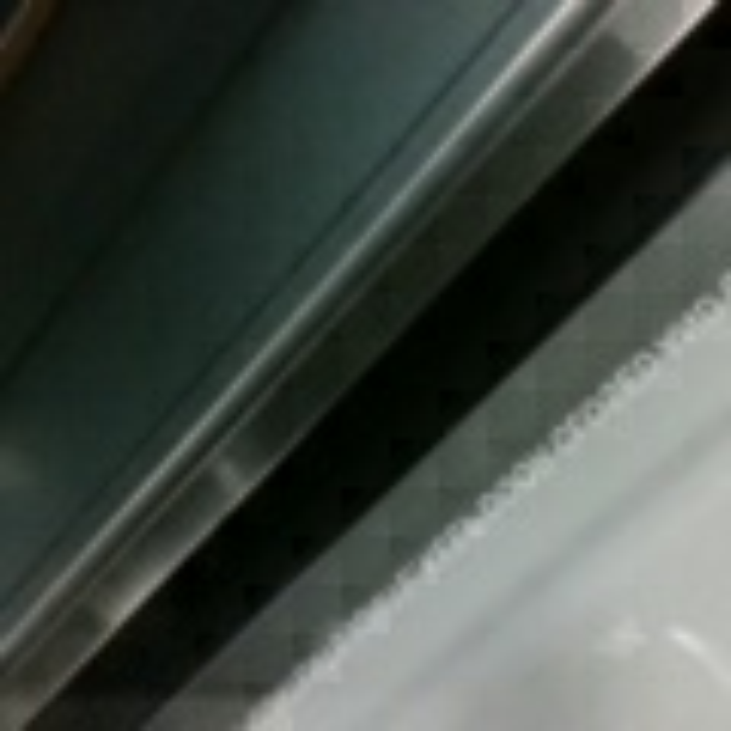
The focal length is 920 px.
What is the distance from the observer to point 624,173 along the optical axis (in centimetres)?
12.6

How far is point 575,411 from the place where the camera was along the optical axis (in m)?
0.12

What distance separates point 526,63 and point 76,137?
99 mm

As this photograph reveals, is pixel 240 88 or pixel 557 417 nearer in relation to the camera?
pixel 557 417

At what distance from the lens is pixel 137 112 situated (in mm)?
176

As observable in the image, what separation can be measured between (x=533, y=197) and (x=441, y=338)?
0.079ft

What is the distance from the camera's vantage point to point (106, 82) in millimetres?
182

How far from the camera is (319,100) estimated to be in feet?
0.50

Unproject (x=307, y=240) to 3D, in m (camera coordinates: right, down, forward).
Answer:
(-0.014, -0.025, 0.151)

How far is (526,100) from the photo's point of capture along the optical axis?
0.13 metres

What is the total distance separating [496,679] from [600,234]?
0.08 meters

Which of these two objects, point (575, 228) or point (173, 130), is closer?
point (575, 228)

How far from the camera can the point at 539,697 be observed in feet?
0.49

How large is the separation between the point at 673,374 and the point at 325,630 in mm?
66

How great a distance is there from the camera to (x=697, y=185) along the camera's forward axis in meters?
0.12

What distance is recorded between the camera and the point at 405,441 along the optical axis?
14.2 cm

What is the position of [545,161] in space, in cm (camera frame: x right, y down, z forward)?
(2.1, -3.3, 13.1)

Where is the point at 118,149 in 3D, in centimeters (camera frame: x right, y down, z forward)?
(-5.3, -4.7, 17.8)

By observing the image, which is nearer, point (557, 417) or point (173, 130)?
point (557, 417)

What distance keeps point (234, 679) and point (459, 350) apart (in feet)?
0.21

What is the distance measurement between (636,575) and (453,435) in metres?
0.04
